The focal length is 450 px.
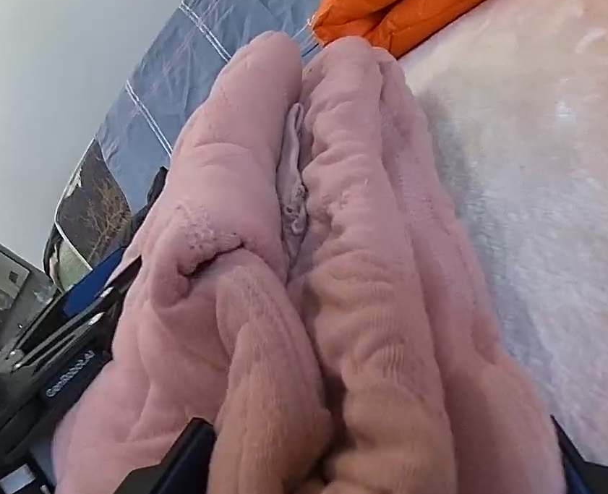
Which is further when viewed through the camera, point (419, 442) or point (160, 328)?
point (160, 328)

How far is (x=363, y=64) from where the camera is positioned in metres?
0.176

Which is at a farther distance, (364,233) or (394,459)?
(364,233)

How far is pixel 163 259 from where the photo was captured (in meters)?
0.110

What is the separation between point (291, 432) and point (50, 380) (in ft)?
0.413

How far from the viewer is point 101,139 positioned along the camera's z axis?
1.373 meters

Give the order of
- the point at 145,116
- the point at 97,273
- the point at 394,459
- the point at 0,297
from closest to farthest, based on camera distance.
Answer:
the point at 394,459
the point at 97,273
the point at 145,116
the point at 0,297

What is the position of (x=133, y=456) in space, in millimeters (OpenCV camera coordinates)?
(-53, 59, 114)

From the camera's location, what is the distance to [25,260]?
1988 mm

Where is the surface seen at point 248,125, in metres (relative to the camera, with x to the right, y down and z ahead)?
(-0.021, -0.044, 0.155)

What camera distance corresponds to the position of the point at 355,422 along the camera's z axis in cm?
7.8

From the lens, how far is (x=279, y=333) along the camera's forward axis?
0.307 feet

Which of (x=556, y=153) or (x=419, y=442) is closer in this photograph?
(x=419, y=442)

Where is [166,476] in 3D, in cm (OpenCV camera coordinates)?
(-3.2, 4.8, 8.4)

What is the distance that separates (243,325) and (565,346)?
82 millimetres

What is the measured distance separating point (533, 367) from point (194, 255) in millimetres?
94

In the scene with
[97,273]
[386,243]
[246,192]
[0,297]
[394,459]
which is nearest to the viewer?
[394,459]

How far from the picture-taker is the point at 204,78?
115.1cm

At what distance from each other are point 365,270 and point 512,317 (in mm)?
55

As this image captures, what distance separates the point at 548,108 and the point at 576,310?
0.091m

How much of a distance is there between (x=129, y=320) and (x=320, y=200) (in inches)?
3.17

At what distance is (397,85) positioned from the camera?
18.3cm

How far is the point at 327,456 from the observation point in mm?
81
